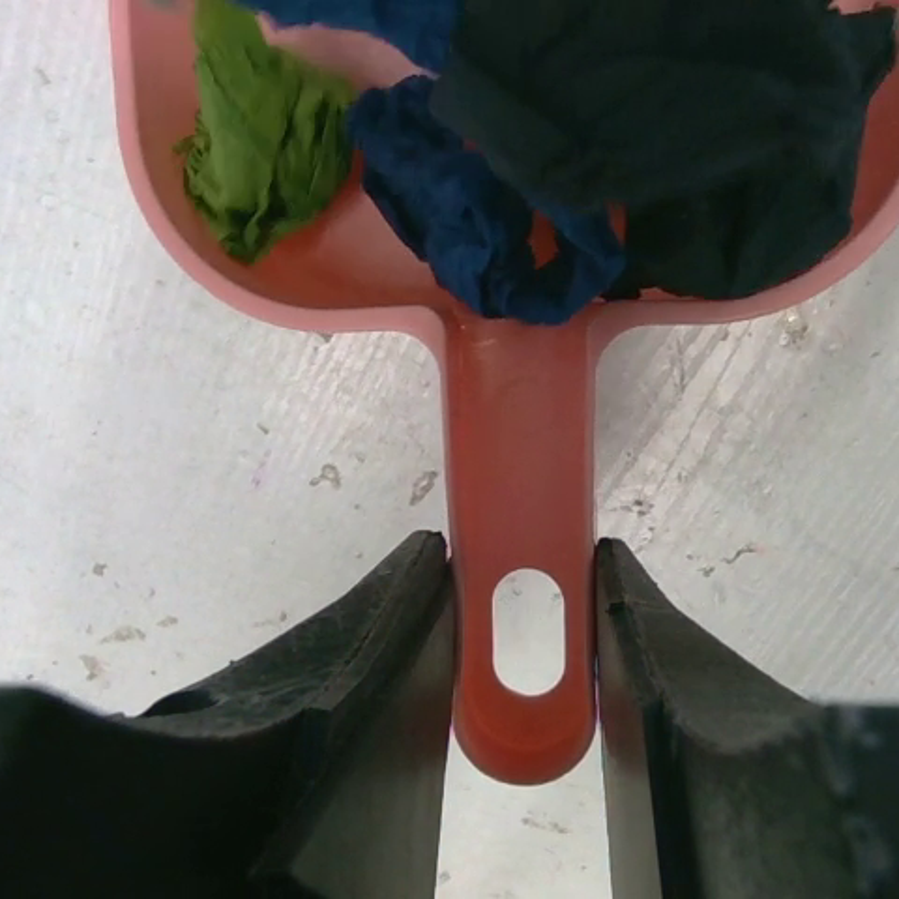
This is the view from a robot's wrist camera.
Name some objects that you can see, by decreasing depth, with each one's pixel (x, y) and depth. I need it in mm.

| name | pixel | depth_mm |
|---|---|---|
| bright green cloth | [268, 150] | 140 |
| blue cloth | [442, 199] | 137 |
| dark green cloth | [727, 133] | 95 |

